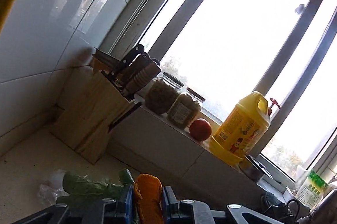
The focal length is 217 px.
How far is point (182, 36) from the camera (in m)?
0.662
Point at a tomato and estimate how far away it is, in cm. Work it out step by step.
Position in the image: (200, 128)
Edges: (192, 122), (208, 138)
Span in pixels = √((208 − 192)² + (138 − 122)²) = 23 px
Physical span ≈ 7.2 cm
Depth = focal length × physical span / span in pixels = 217 × 7.2 / 23 = 67.9 cm
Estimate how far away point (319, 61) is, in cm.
62.6
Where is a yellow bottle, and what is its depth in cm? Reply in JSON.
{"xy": [245, 129], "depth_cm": 61.6}
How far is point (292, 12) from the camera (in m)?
0.598
